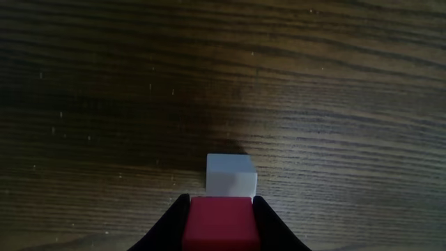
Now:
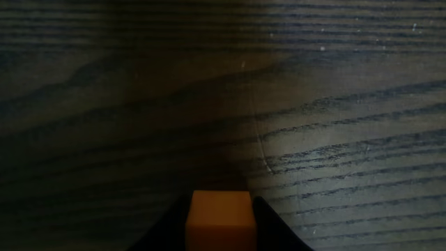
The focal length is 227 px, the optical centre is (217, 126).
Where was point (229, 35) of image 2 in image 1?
[46, 223]
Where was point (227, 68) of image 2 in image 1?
[46, 240]
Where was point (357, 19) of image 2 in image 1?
[127, 218]
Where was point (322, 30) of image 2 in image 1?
[106, 222]
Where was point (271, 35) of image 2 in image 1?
[73, 224]
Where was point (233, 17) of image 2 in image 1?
[47, 213]
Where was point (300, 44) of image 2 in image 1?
[92, 230]
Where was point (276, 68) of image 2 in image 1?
[78, 241]
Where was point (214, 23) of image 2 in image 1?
[35, 216]
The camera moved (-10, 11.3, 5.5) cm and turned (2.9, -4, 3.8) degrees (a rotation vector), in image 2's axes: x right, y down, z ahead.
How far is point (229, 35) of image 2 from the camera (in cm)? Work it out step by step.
In image 1: (46, 223)
Lens distortion: small
Corrected for the turn = (46, 223) rotated by (-2.9, 4, -3.8) degrees = (73, 242)
Shift in y = 242 - 35 = 207 px
Pixels from centre = 242 - 126 = 116 px
Depth = (focal length × move down - pixels from centre × move ahead) / shift = (227 × 11.3 - 116 × 5.5) / 207 = (2565.1 - 638) / 207 = 1927.1 / 207 = 9.3 cm
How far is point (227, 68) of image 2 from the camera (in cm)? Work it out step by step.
In image 1: (46, 240)
Lens distortion: small
Corrected for the turn = (46, 240) rotated by (-2.9, 4, -3.8) degrees = (73, 259)
Shift in y = 259 - 68 = 191 px
Pixels from centre = 259 - 126 = 133 px
Depth = (focal length × move down - pixels from centre × move ahead) / shift = (227 × 11.3 - 133 × 5.5) / 191 = (2565.1 - 731.5) / 191 = 1833.6 / 191 = 9.6 cm
